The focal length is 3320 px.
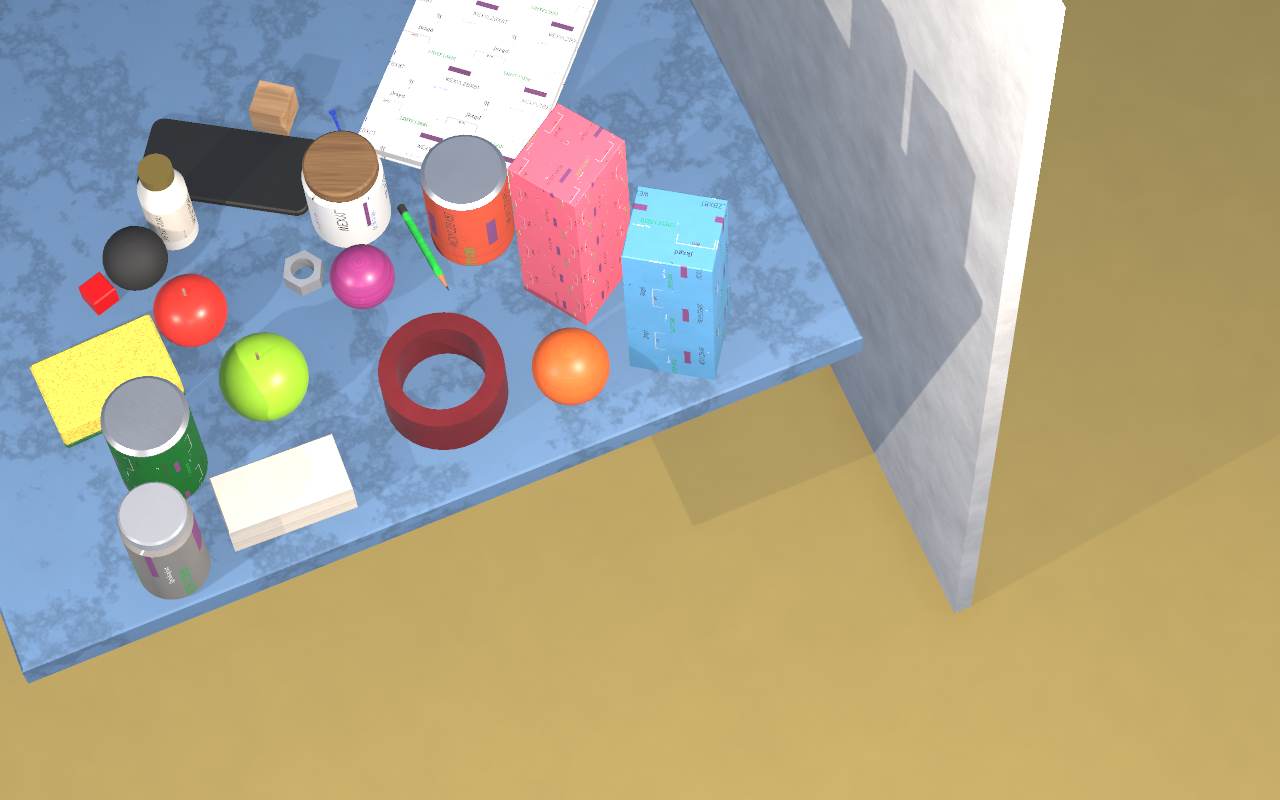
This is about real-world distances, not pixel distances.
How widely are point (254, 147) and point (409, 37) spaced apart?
174mm

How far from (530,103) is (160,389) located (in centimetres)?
45.0

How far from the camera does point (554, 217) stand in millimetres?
2732

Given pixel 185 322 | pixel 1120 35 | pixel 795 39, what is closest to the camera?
pixel 185 322

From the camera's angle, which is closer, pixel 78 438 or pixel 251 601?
pixel 78 438

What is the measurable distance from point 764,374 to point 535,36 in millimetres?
391

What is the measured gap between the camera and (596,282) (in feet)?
9.334

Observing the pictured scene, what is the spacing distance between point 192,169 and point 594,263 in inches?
15.64

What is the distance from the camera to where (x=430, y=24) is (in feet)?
9.858

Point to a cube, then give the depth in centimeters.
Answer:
(273, 108), 295.1 centimeters

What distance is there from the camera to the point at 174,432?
2.733 m

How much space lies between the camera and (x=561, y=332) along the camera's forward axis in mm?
2817

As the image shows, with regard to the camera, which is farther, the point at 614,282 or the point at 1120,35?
the point at 1120,35

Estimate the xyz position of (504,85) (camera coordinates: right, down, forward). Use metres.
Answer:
(-0.121, -0.282, 2.975)

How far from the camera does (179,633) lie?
11.767ft

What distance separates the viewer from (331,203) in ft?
9.364

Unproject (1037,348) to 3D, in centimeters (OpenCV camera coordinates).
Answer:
(44.3, -5.7, 370.0)

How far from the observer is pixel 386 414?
285.5cm

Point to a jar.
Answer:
(345, 189)
